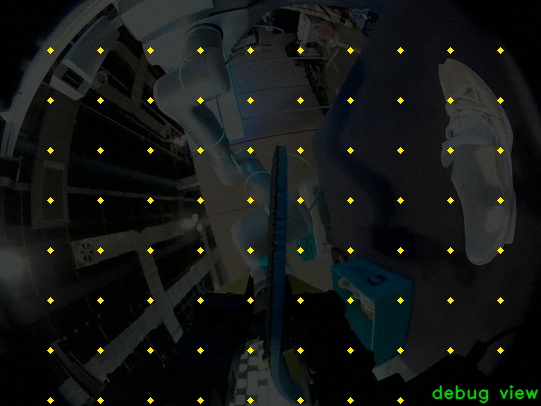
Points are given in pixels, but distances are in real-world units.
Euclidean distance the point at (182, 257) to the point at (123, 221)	2.66 metres
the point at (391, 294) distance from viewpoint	0.33 metres
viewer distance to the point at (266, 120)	2.09 metres
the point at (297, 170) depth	2.16 metres
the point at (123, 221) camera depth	3.37 metres
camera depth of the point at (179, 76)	0.29 metres
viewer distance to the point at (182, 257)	5.54 metres
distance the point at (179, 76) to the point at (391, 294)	0.73 metres
